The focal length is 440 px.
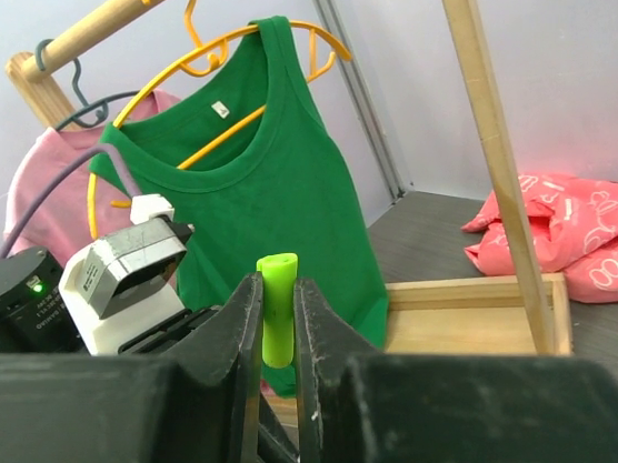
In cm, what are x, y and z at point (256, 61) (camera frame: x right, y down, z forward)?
(-6.0, -19.2, 48.9)

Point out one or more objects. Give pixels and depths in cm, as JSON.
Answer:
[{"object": "glossy green cap", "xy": [278, 314], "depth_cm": 14.1}]

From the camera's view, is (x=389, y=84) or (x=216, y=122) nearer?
(x=216, y=122)

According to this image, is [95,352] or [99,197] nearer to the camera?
[95,352]

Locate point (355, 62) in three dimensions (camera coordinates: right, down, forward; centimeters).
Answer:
(9.6, -35.3, 91.7)

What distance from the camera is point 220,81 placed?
47.0cm

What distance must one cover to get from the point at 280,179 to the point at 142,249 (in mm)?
330

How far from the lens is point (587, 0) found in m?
0.572

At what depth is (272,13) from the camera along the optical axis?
82.0 cm

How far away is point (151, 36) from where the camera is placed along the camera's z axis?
2.307ft

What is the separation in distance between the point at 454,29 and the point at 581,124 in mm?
458

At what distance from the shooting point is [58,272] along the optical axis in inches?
9.79

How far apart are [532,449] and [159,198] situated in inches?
9.59

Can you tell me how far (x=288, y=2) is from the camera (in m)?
0.833

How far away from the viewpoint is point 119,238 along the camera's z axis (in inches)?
7.60

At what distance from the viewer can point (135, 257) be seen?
7.51 inches

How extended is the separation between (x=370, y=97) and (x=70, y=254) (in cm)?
69.5

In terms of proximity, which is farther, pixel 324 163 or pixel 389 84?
pixel 389 84
